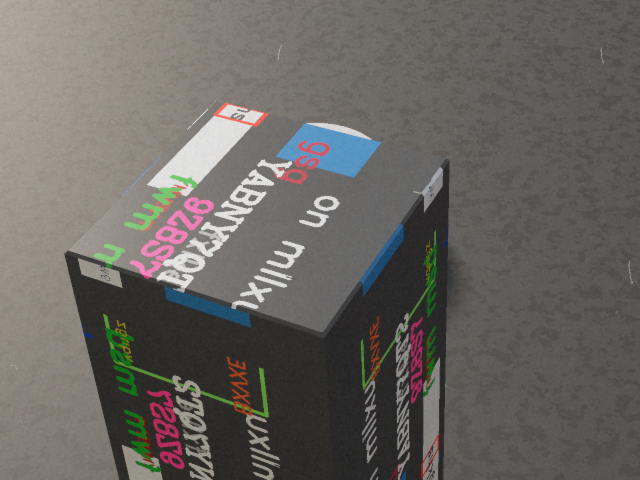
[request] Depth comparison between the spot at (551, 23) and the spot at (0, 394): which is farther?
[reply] Between the spot at (551, 23) and the spot at (0, 394), the object deeper in the scene is the spot at (551, 23).
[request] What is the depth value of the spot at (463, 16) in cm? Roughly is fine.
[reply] Seen from the camera, the spot at (463, 16) lies at a depth of 79 cm.
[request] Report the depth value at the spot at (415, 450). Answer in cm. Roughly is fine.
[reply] Measured from the camera, the spot at (415, 450) is 38 cm away.
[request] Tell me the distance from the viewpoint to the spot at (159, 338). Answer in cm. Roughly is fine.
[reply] From the viewpoint of this photo, the spot at (159, 338) is 32 cm away.
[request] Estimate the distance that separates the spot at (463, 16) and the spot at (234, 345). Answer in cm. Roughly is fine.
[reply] The distance of the spot at (463, 16) from the spot at (234, 345) is about 53 cm.
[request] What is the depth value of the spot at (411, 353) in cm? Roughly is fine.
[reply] The distance between the lens and the spot at (411, 353) is 35 cm.
